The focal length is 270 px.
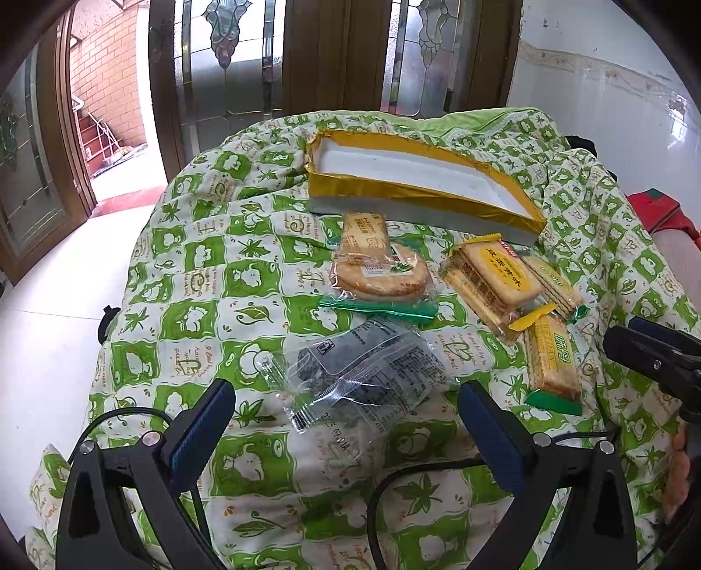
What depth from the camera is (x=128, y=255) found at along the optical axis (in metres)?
0.90

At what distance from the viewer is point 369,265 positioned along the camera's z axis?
7.76 inches

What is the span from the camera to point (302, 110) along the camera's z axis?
916 mm

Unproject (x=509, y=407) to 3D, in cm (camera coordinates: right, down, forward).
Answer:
(11.5, 7.4, 15.3)

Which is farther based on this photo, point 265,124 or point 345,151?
point 265,124

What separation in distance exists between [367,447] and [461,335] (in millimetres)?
107

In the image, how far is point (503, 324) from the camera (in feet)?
0.62

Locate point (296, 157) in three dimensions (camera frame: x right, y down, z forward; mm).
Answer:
(-65, -188, 308)

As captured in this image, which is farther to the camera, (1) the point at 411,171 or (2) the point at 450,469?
(1) the point at 411,171

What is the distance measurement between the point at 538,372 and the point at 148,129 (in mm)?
3994

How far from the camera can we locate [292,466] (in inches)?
4.42

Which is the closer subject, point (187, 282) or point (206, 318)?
point (206, 318)

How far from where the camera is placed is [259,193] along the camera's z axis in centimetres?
28.2

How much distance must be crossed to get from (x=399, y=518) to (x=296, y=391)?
9.4 cm

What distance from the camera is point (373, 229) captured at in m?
0.22

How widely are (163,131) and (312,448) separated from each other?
1453 millimetres

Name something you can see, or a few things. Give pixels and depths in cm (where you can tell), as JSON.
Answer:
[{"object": "round cracker pack", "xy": [376, 268], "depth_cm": 19.7}, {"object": "white tiled floor", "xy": [53, 307]}, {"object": "yellow biscuit pack", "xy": [494, 276], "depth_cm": 19.8}, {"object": "empty yellow-rimmed white tray", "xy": [420, 200], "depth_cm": 24.1}]

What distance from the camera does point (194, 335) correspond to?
160 millimetres
